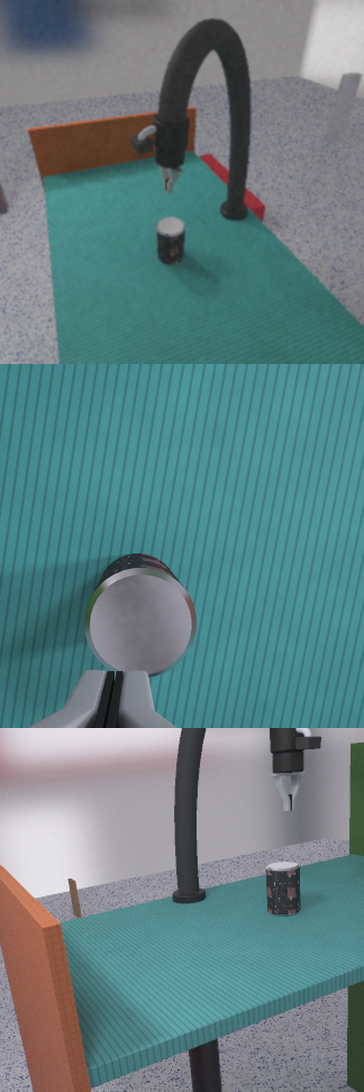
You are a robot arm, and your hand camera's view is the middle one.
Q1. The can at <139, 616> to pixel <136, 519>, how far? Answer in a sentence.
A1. The distance separating the can at <139, 616> and pixel <136, 519> is roughly 5 in.

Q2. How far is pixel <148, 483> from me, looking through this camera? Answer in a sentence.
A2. The camera's distance to pixel <148, 483> comes out to 13 in.

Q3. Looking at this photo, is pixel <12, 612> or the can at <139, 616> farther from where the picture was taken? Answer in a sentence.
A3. Looking at pixel <12, 612> and the can at <139, 616>, the one further back is pixel <12, 612>.

